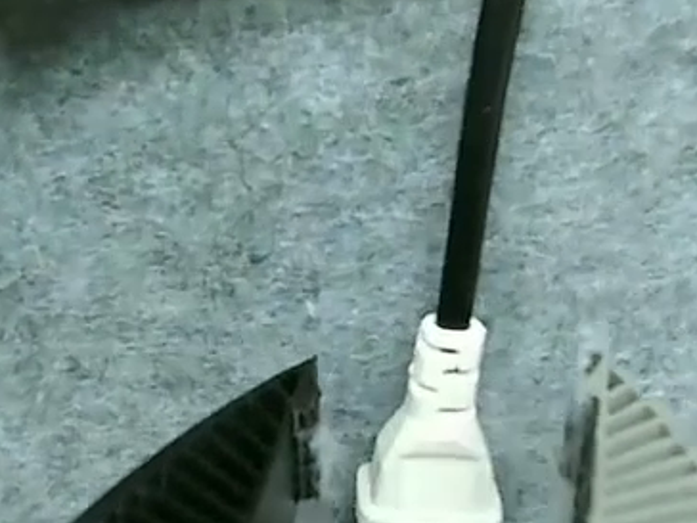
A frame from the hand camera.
What distance separates the plug located at (431, 464) from the camera?
A) 21.6 cm
B) 14.1 cm
B

I need to know if the carpet located at (41, 186) is closer than 31 cm to the camera.
A) No
B) Yes
B

So how far away from us is the spot at pixel (54, 39) in this picture?
A) 11.6 cm
B) 18.2 cm
C) 28.3 cm
D) 44.2 cm
A

Tell me the distance from the viewpoint to the spot at pixel (20, 355).
A) 29.8 cm
B) 6.4 cm
C) 3.0 cm
D) 13.8 cm
D

If you measured from the camera, would the spot at pixel (382, 418) or the spot at pixel (286, 68) be closer?
A) the spot at pixel (286, 68)
B) the spot at pixel (382, 418)
A

